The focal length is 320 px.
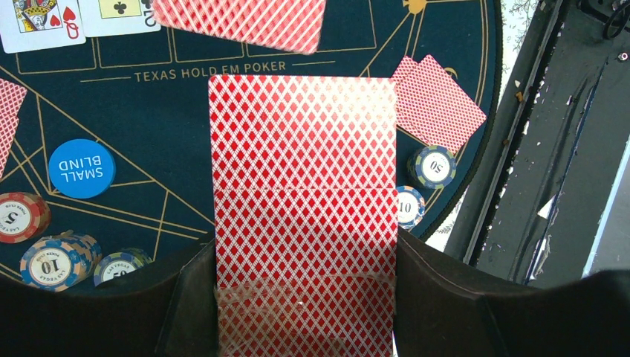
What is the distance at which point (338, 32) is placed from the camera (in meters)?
0.30

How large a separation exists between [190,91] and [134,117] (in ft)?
0.17

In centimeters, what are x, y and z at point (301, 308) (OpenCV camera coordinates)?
(-0.5, 4.3, 10.9)

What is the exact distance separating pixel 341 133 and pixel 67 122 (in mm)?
275

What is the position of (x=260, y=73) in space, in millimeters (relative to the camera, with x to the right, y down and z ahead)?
(-51, -99, 292)

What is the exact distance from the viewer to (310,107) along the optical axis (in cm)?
10.5

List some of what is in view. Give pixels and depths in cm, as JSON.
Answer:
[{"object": "red-backed deck", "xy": [305, 171], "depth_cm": 10.6}, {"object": "poker mat", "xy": [148, 111], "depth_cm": 27.8}]

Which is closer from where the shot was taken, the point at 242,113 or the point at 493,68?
the point at 242,113

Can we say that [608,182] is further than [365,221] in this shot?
Yes

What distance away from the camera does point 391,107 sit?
0.359 feet

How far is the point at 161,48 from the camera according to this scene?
0.917 feet

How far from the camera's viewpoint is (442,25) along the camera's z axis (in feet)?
1.04

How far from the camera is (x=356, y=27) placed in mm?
305

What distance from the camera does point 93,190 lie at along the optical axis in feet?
0.88

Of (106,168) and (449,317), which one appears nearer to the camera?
(449,317)

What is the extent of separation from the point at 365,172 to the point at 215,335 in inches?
2.89

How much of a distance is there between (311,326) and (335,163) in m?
0.06

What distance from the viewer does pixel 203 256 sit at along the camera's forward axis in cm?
9.5
